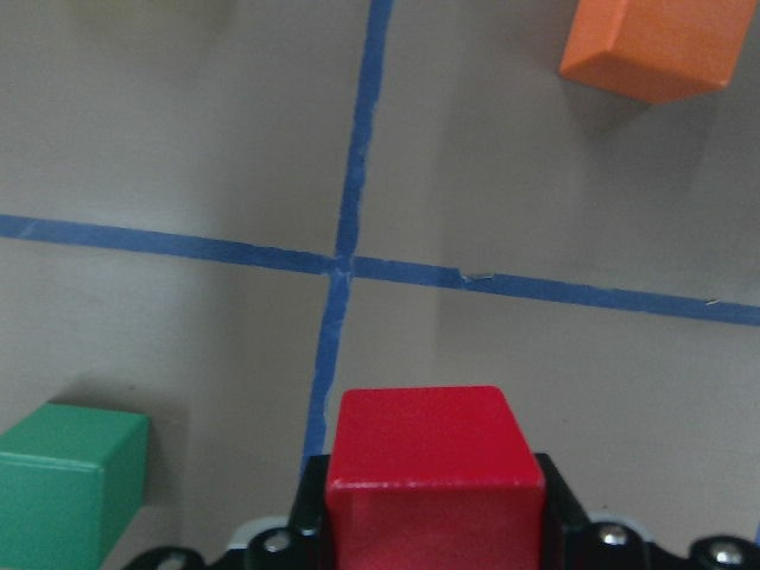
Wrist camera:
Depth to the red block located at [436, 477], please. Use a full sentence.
As far as I can tell, the red block located at [436, 477] is 12.2cm from the camera.
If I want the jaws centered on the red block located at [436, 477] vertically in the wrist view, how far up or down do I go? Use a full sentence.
Viewed through the wrist-mounted camera, the red block located at [436, 477] is displaced vertically from the gripper's boresight by 1.9cm up.
